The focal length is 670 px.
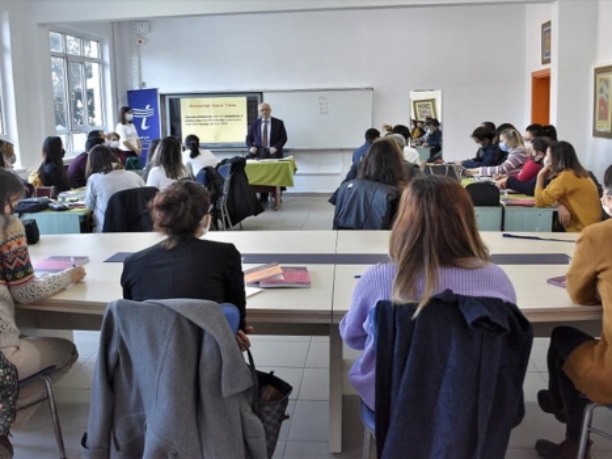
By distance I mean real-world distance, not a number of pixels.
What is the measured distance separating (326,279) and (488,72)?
8.26 metres

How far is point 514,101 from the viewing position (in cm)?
1006

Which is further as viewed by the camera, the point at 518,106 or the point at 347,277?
the point at 518,106

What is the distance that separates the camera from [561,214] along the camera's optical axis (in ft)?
14.4

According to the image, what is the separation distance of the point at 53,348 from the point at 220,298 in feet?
2.56

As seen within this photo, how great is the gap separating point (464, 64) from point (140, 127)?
5.06 meters

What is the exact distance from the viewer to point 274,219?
331 inches

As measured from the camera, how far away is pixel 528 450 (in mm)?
2696

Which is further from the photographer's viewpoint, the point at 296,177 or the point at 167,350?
the point at 296,177

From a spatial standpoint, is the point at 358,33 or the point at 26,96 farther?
the point at 358,33

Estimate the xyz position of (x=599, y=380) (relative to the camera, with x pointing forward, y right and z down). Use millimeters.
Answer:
(2107, 901, 466)

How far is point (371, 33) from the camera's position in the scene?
33.2ft

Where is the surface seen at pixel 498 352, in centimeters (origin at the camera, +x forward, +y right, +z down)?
(171, 48, 31)

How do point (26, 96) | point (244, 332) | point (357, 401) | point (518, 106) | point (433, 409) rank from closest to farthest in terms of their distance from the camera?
1. point (433, 409)
2. point (244, 332)
3. point (357, 401)
4. point (26, 96)
5. point (518, 106)

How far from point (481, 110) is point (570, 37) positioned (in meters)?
2.88

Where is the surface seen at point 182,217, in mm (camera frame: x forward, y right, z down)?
(2102, -392, -40)

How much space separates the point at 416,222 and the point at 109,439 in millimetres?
1084

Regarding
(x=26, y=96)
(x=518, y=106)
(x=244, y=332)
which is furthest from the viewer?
(x=518, y=106)

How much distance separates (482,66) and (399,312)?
9.02m

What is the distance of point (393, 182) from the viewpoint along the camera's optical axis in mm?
4146

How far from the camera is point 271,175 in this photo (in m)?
8.69

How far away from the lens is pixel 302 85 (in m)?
10.3

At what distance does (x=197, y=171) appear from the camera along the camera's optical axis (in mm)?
6908
